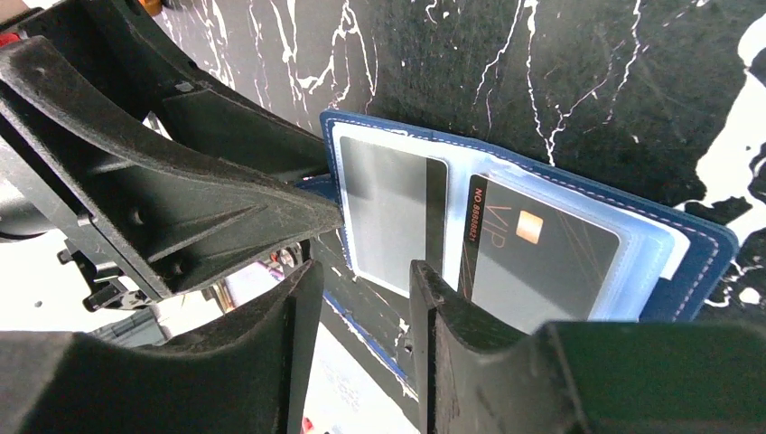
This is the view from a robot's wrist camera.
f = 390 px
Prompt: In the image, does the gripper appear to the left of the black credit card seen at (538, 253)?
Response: Yes.

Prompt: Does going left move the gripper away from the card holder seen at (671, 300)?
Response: Yes.

